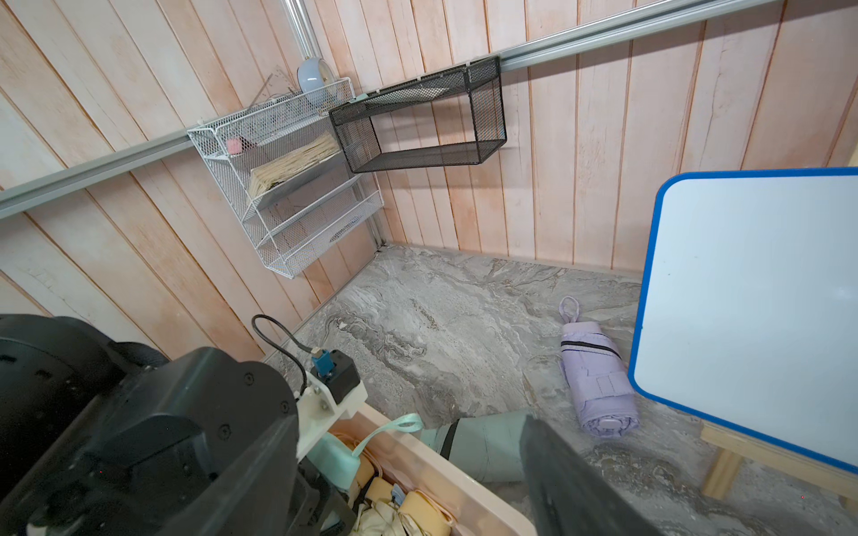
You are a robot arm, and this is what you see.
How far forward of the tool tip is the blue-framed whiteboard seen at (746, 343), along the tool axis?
14.7 cm.

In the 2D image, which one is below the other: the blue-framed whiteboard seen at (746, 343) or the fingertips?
The fingertips.

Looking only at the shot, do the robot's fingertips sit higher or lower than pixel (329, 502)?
Higher.

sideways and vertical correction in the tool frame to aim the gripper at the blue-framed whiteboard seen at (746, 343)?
Right by 29.4 cm and down by 8.8 cm.

